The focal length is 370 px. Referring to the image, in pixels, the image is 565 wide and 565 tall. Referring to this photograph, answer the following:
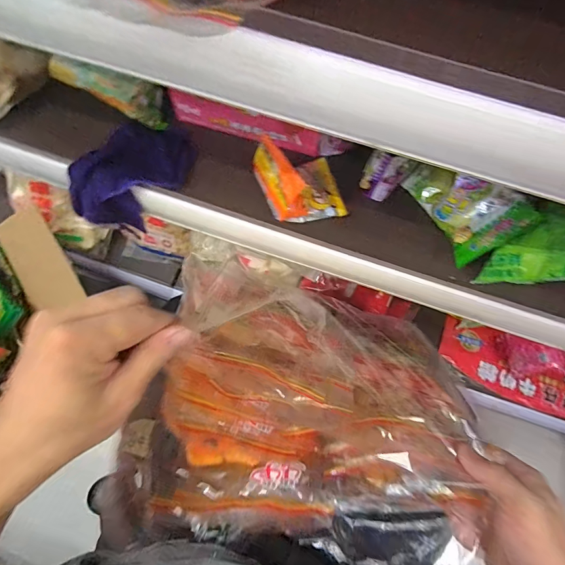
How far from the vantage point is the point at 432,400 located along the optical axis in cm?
35.7

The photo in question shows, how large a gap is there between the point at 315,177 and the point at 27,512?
0.839 metres

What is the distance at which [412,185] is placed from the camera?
18.05 inches

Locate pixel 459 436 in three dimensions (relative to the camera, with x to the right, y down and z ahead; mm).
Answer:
(160, 139, 332)

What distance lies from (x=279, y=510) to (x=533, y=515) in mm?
192

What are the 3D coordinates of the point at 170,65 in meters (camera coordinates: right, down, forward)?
(-0.077, -0.150, 0.254)

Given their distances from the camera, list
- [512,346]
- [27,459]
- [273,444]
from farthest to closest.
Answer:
[512,346], [273,444], [27,459]

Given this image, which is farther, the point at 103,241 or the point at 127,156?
the point at 103,241

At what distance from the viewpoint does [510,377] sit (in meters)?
0.699

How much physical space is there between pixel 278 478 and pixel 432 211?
340mm

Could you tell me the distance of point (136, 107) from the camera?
0.456 metres

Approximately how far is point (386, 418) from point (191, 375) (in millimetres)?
181

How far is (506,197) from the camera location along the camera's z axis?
1.313ft

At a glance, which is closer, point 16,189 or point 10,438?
point 10,438

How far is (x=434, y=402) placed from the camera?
35.7cm

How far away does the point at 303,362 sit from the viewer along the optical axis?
0.317 metres

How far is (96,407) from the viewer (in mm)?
213

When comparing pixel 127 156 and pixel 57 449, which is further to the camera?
pixel 127 156

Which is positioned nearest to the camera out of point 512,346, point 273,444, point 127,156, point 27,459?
point 27,459

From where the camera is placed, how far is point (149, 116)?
472 millimetres

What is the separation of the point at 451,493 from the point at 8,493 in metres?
0.308

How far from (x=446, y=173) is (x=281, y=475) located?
37.1 centimetres

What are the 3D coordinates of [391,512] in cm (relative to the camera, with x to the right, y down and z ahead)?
(9.2, 19.5, 31.3)
